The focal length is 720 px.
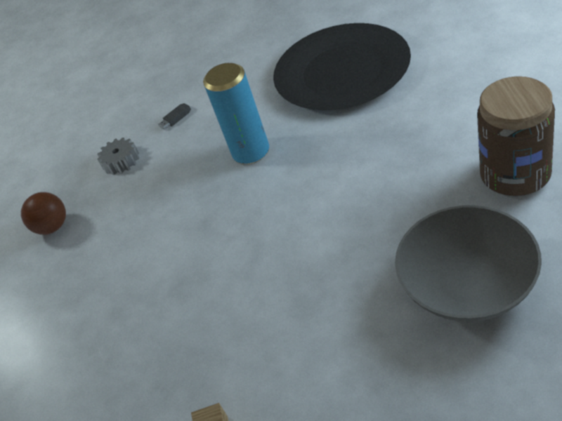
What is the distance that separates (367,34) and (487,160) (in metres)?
0.36

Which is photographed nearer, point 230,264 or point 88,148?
point 230,264

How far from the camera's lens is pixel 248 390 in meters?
0.74

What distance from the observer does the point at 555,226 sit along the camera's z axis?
0.78m

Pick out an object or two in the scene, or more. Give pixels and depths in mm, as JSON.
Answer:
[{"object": "plug", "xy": [175, 116], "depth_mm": 1058}, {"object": "plate", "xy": [341, 66], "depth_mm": 1055}, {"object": "ball", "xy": [43, 213], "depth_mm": 926}, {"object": "bowl", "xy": [468, 262], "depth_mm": 774}]

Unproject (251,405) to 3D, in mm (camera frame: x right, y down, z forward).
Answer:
(-29, 196, 725)

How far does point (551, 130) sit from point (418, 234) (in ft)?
0.58

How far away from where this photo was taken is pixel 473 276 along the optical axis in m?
0.76

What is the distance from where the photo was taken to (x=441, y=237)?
0.79 m

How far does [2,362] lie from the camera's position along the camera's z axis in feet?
2.75

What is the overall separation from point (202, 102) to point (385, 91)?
0.28 meters

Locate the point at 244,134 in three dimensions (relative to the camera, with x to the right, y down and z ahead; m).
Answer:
(-0.047, -0.097, 0.923)

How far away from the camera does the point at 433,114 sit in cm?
94.7

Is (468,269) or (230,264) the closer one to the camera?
(468,269)

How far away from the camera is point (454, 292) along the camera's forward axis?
29.65 inches

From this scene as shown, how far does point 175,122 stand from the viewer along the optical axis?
1.06m

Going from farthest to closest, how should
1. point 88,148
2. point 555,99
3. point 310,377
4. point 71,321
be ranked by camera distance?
point 88,148 > point 555,99 > point 71,321 > point 310,377

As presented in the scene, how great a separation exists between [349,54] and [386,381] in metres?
0.54
